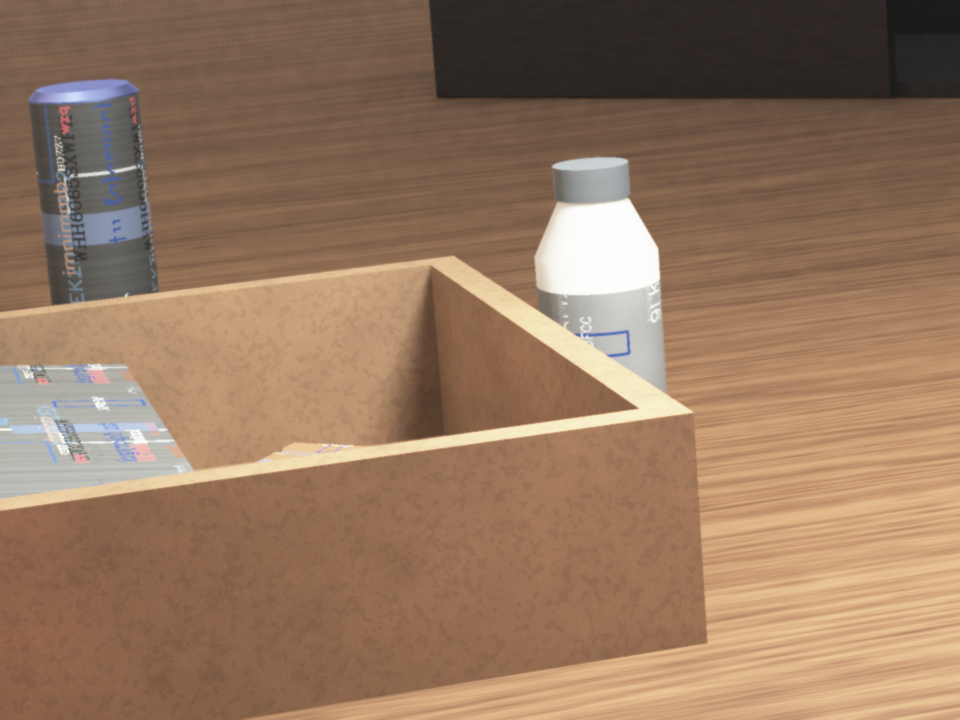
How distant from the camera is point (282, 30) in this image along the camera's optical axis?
2864 mm

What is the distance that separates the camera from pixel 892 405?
1.105m

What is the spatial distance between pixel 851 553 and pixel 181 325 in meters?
0.301

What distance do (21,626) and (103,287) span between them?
52.4cm

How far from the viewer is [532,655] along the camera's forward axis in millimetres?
820

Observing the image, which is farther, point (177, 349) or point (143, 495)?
point (177, 349)

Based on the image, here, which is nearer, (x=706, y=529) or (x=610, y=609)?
(x=610, y=609)

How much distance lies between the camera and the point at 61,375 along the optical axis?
1009 mm

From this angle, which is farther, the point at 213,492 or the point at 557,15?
the point at 557,15

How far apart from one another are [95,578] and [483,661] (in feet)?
0.404

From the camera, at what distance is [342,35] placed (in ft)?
9.065

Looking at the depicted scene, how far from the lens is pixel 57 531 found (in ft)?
2.538

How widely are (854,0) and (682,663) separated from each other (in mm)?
1233

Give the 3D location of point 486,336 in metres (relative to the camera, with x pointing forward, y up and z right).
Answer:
(1.009, 0.009, 0.002)

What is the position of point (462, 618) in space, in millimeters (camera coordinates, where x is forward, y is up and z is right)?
(812, -79, -5)

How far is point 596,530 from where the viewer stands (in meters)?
0.817

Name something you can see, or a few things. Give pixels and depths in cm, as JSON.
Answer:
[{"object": "can", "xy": [93, 191], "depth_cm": 127.5}]

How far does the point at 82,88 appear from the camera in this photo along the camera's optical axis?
4.202ft
